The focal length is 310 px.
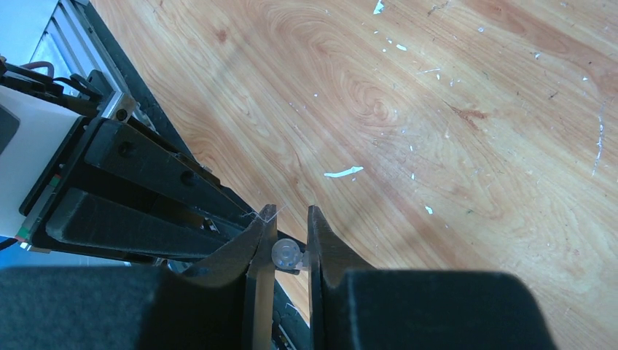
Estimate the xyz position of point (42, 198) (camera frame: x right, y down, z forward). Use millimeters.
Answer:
(-112, 11, 132)

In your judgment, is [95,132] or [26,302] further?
[95,132]

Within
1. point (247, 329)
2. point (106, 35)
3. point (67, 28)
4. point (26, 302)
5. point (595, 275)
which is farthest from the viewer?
point (67, 28)

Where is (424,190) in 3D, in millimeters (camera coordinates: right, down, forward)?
(85, 13, 224)

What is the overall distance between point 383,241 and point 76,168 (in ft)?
0.636

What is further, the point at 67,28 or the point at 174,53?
the point at 67,28

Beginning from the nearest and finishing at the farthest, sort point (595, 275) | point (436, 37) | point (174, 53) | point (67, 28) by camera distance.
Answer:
point (595, 275) < point (436, 37) < point (174, 53) < point (67, 28)

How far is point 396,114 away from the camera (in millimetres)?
238

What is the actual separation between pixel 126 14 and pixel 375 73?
387 mm

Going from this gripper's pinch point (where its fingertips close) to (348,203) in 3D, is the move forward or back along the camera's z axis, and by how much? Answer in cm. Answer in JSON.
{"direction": "forward", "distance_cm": 10.2}

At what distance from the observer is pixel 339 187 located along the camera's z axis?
25.6 centimetres

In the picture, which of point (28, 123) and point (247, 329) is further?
point (28, 123)

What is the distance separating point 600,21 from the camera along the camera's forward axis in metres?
0.184

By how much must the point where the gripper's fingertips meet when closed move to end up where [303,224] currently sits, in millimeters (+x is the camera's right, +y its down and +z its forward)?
(4, 25, 120)

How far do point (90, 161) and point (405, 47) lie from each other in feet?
0.720

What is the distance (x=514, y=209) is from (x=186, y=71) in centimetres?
34.6

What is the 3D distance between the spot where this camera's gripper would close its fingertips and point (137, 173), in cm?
7.4

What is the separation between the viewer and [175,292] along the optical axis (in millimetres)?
39

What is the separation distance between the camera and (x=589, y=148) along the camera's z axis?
18.1 cm

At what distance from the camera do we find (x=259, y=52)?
0.310 meters

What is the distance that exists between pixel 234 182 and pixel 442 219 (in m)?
0.192

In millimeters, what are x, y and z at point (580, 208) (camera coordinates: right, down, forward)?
(160, 20, 181)

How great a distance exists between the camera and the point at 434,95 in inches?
8.89

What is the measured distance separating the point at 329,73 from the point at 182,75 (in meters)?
0.192

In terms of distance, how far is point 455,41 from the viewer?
0.222 m

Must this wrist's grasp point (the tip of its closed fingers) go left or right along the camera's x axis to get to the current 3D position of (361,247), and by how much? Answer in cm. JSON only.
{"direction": "right", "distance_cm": 4.8}

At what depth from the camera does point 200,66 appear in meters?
0.351
